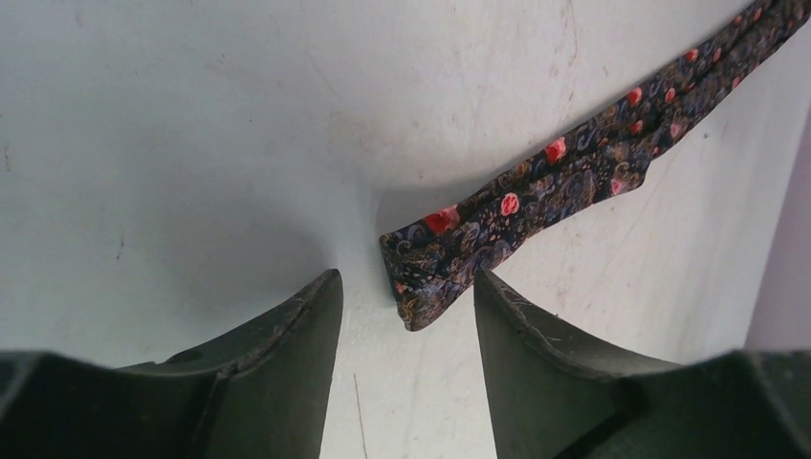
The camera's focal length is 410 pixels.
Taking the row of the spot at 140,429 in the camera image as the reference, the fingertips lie above it.
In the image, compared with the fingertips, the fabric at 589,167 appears higher.
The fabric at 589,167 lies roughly 14.7 centimeters from the fingertips.
